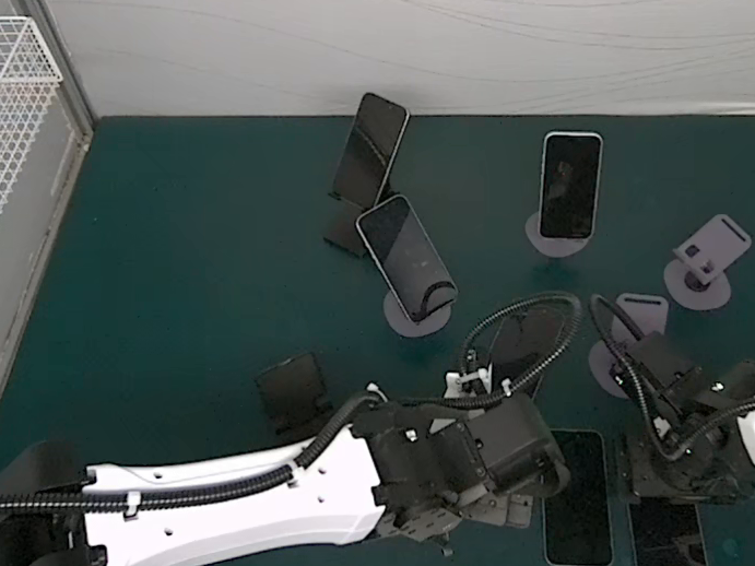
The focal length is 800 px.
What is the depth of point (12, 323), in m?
1.064
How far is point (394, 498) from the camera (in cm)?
51.8
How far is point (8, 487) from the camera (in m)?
0.446
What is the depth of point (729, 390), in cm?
65.4
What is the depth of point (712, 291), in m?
1.043
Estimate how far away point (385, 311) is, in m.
1.023
